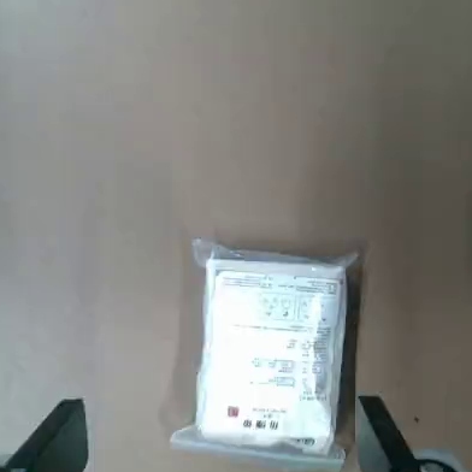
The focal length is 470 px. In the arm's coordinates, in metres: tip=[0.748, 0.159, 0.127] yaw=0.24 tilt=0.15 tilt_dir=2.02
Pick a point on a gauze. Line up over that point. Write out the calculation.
Gauze: pixel (272, 352)
Spot straight below the gripper: (242, 344)
Error right in the image: about 0.017 m
Error up in the image: about -0.004 m
Image right, in the arm's axes = (cos(yaw), sin(yaw)) = (cos(0.24), sin(0.24)) = (0.971, 0.238)
Image up, in the arm's axes = (-sin(yaw), cos(yaw)) = (-0.238, 0.971)
Move = error right * image right + error up * image up = 0.017 * (0.971, 0.238) + (-0.004) * (-0.238, 0.971) = (0.017, 0.000) m
New position = tip + move = (0.748, 0.159) + (0.017, 0.000) = (0.765, 0.159) m
Length of the move = sqrt(0.017^2 + 0.000^2) = 0.017 m
Lined up before the move (within 0.02 m)? 0.017 < 0.02, so yes
